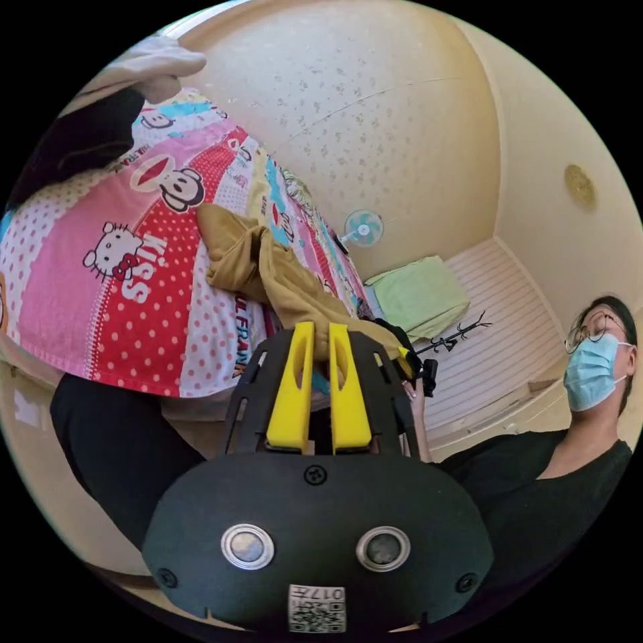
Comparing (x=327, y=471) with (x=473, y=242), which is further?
(x=473, y=242)

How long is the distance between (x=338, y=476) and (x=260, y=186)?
2.739ft

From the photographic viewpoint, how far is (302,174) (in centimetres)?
114.3

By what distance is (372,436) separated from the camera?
0.064 metres

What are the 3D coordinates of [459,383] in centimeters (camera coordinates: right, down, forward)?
(167.7, 67.9, 193.5)

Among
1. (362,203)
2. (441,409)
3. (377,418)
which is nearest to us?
(377,418)

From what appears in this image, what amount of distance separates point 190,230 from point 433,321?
2300 mm

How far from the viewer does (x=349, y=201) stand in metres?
1.424

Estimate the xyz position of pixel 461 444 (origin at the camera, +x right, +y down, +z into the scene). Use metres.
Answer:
(1.056, 0.893, 1.065)

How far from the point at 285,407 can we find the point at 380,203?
190.5cm

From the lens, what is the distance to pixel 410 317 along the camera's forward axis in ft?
6.769

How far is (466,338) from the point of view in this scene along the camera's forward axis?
198.3cm

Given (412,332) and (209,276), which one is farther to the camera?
(412,332)

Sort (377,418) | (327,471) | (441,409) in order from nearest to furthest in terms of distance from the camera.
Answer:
(327,471)
(377,418)
(441,409)

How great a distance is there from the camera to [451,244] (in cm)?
204.5

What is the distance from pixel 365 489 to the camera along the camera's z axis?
42mm

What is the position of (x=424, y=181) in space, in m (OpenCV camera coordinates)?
(0.915, -1.344, 1.277)

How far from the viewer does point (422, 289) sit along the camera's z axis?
6.849 ft

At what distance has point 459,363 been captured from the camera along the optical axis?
198.1 cm

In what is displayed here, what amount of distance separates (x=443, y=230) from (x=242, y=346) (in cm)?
251.6

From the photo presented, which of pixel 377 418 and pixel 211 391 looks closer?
pixel 377 418

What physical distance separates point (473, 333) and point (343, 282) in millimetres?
2029

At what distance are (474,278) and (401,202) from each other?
61.36 inches
